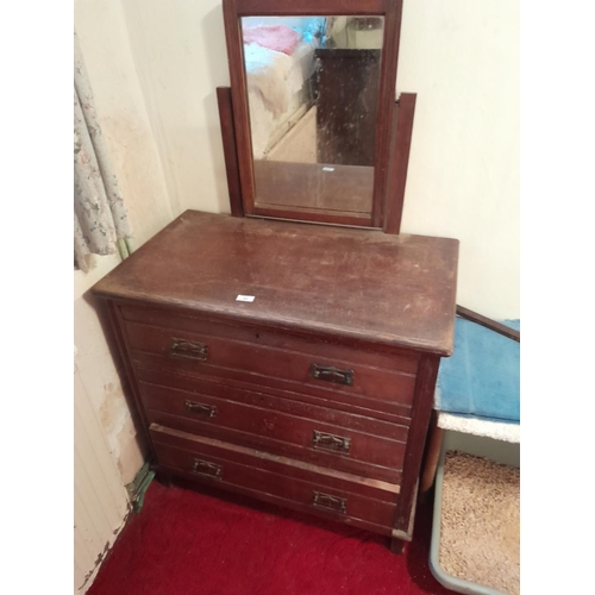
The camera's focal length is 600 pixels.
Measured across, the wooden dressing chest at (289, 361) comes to 3.0ft.
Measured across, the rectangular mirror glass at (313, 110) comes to 1.1ft.
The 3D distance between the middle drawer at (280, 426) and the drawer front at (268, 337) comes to 1.0ft.
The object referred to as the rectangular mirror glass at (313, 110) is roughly 1.7ft long.
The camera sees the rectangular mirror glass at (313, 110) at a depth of 5.3ft.
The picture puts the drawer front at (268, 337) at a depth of 4.9ft.
